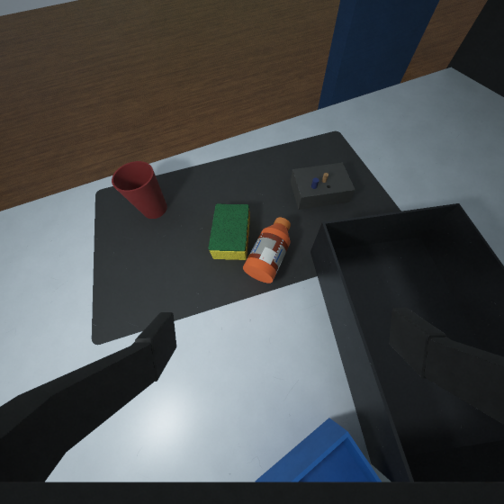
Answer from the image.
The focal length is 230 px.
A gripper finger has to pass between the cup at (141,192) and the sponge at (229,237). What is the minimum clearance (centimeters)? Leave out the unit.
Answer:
11.1
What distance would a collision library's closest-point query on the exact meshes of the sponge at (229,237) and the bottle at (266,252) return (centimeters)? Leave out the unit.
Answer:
0.8
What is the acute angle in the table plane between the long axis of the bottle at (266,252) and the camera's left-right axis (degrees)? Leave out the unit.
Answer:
64
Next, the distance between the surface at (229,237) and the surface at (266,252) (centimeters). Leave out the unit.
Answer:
7.5
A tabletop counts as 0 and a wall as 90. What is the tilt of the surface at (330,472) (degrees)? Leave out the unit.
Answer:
0
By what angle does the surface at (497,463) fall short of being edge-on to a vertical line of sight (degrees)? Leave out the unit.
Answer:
0
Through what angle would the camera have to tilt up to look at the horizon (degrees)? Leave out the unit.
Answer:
62
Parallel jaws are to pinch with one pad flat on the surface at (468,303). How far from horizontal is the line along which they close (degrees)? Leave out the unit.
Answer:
0
